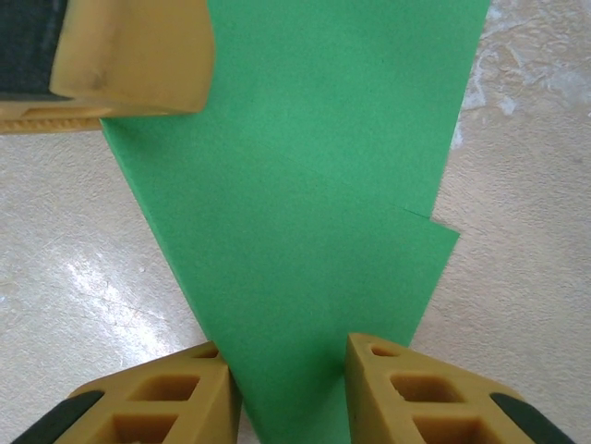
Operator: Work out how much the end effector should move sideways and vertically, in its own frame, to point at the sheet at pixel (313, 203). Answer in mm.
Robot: right 4 mm, up 34 mm
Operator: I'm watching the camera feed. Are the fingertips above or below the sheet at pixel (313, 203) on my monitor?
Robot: below
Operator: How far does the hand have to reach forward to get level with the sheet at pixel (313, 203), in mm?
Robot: 16 mm
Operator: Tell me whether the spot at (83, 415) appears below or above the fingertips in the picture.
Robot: below
